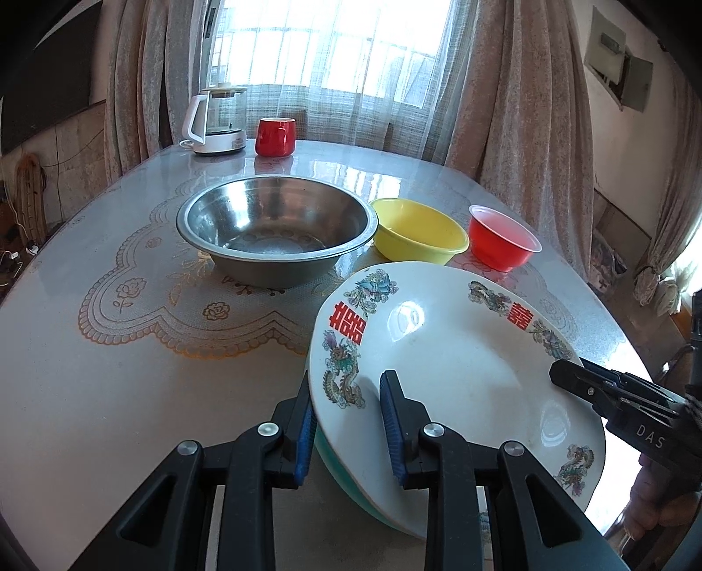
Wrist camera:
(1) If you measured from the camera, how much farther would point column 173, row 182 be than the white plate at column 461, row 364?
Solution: 19.3 cm.
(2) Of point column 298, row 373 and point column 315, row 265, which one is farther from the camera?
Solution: Point column 315, row 265.
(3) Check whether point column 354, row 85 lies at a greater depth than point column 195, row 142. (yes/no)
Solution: Yes.
